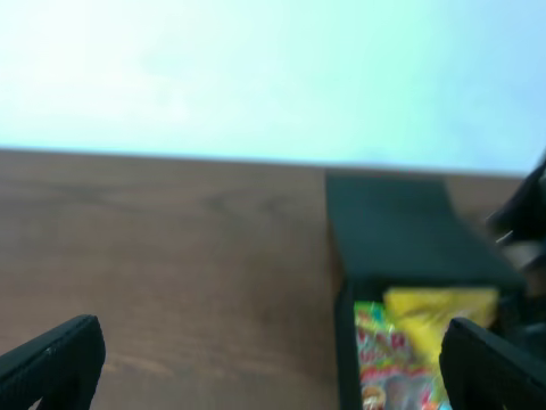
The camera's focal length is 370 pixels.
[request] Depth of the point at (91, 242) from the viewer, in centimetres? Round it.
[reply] roughly 51 cm
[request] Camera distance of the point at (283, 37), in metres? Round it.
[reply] roughly 0.52 m
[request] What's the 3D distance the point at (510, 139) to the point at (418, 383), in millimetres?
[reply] roughly 455 mm
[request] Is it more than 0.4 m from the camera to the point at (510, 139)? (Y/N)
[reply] Y
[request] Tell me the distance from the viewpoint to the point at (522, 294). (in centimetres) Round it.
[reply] roughly 40 cm
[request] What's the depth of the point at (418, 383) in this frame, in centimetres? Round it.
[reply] roughly 38 cm
